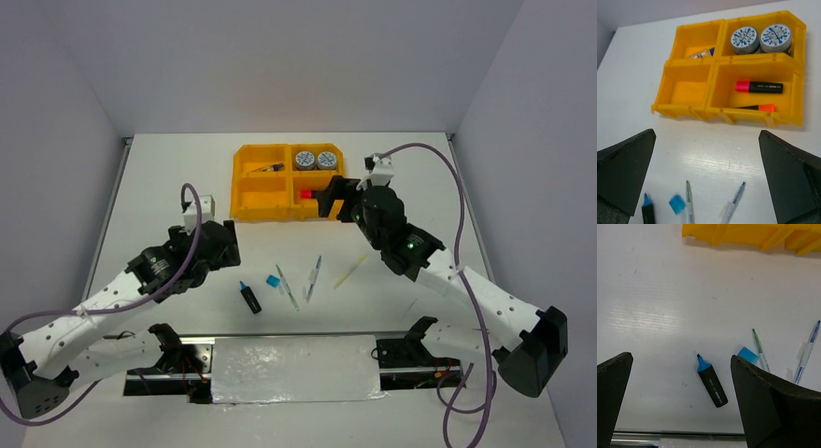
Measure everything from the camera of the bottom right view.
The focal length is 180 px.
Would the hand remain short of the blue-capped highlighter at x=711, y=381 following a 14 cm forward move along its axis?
Nope.
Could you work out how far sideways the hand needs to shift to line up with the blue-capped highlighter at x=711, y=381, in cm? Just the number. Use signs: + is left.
-4.7
